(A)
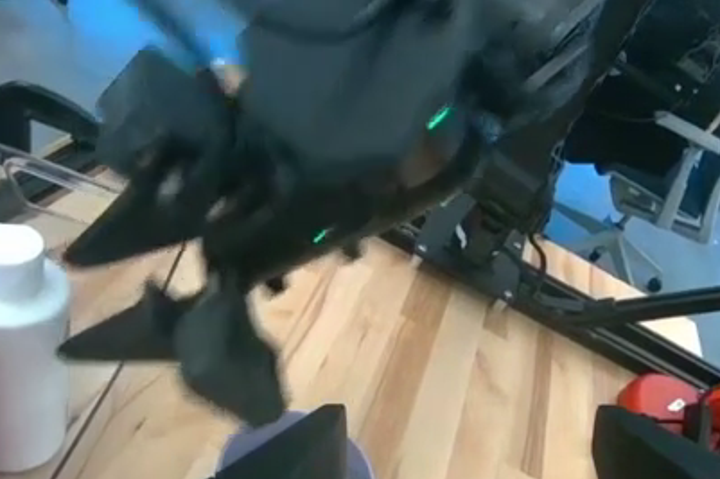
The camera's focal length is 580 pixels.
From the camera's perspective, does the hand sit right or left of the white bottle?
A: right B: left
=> A
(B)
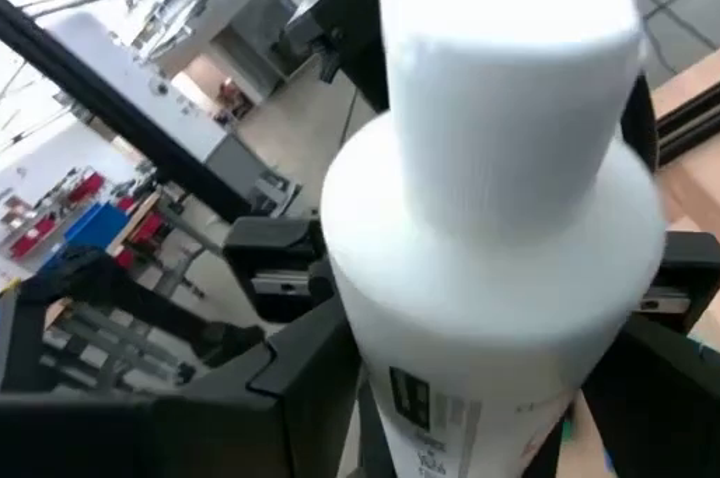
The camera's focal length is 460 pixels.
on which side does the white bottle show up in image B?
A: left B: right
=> B
